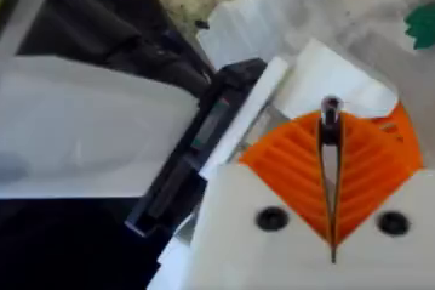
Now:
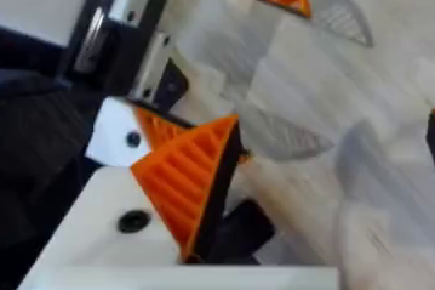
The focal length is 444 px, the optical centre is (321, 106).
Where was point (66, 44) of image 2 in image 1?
[144, 192]
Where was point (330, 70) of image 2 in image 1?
hidden
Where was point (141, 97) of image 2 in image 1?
hidden
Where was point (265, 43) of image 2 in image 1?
hidden
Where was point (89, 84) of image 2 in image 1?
[161, 222]
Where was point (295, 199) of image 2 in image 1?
hidden
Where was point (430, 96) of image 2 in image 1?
out of view
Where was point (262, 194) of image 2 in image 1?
hidden
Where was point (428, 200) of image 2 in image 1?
out of view
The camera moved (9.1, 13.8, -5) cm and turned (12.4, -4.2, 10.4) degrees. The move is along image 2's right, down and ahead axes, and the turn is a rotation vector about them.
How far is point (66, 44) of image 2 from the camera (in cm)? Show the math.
In image 1: (144, 192)
Lens distortion: small
Corrected for the turn = (144, 192) rotated by (-12.4, 4.2, -10.4) degrees = (197, 324)
Shift in y = 324 - 44 = 280 px
Pixels from centre = 324 - 106 = 218 px
Depth = (focal length * move down - pixels from centre * move ahead) / shift = (444 * 13.8 - 218 * (-5)) / 280 = (6127.2 - (-1090)) / 280 = 7217.2 / 280 = 25.8 cm
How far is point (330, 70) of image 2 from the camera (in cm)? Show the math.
In image 1: hidden, so can't triangulate
Depth: about 42.5 cm
